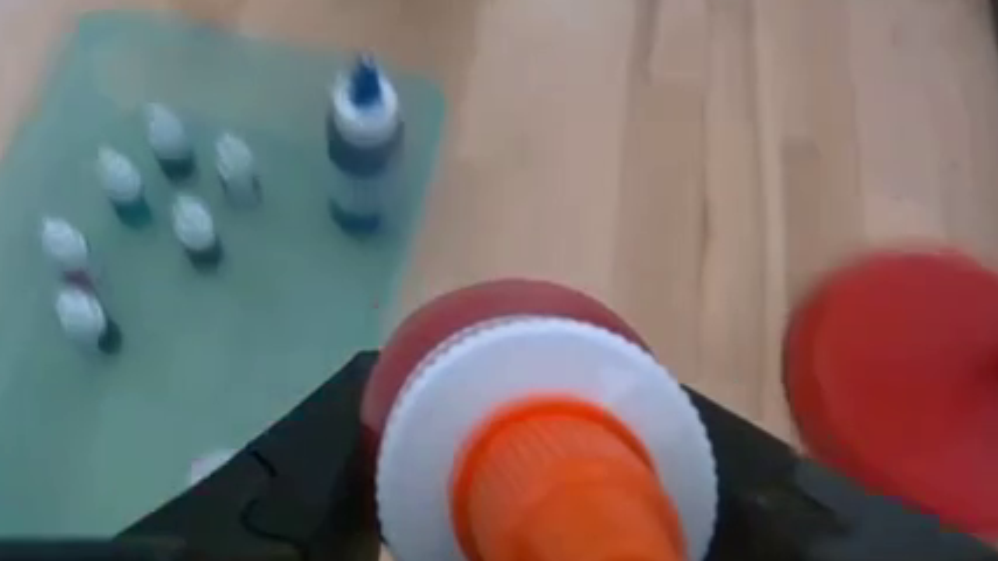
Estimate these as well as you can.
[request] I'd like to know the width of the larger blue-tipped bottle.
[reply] 3.2 centimetres
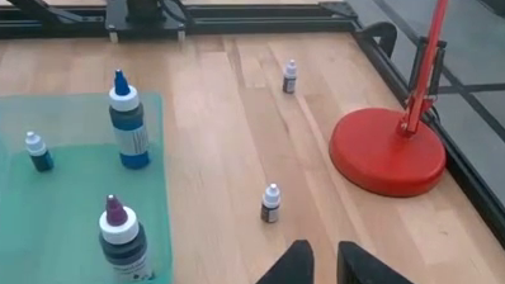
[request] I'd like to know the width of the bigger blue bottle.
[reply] 3.1 centimetres
